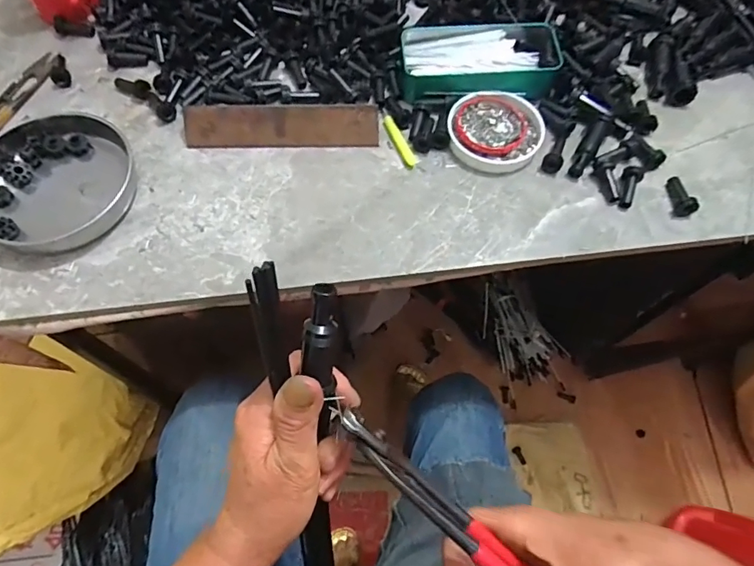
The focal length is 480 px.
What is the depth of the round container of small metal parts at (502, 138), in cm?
46.2
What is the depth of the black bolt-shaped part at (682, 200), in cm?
43.5
